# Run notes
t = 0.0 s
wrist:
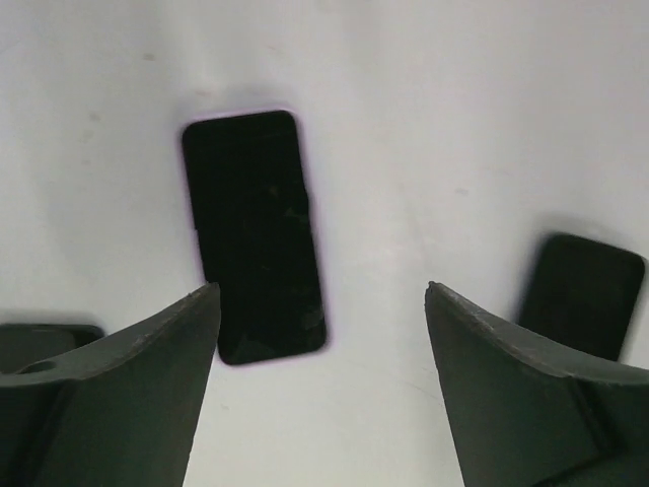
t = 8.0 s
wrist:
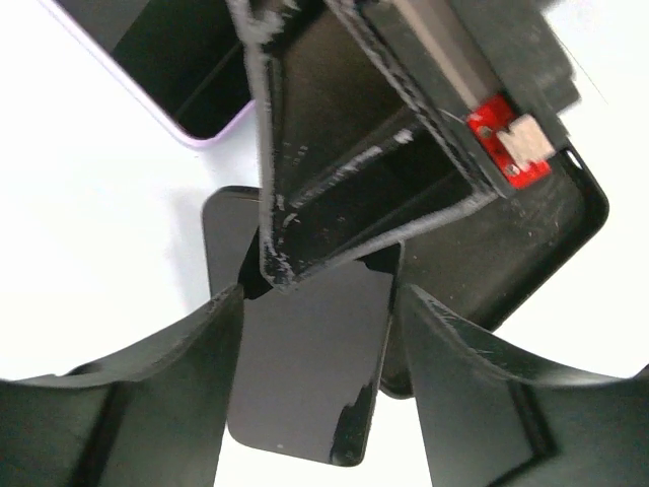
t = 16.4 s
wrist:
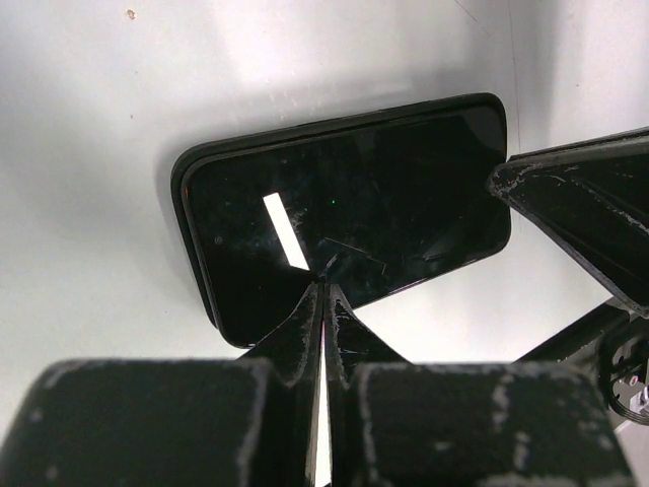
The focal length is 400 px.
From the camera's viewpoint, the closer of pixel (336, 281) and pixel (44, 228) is pixel (44, 228).
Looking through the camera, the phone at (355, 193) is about 15.7 cm away.
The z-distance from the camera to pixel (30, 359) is 13.5 cm.
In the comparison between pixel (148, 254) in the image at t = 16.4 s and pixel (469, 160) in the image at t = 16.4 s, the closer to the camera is pixel (148, 254) in the image at t = 16.4 s.
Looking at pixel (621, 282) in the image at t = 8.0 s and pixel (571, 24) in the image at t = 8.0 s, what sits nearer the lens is pixel (571, 24) in the image at t = 8.0 s.
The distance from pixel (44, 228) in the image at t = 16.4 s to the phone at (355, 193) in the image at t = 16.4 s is 10.8 cm.
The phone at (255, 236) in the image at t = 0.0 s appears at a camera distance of 23.2 cm.
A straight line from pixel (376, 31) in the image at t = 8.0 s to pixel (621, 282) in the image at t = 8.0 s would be 22.1 cm long.
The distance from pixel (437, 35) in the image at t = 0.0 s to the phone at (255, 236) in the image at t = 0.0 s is 16.0 cm.
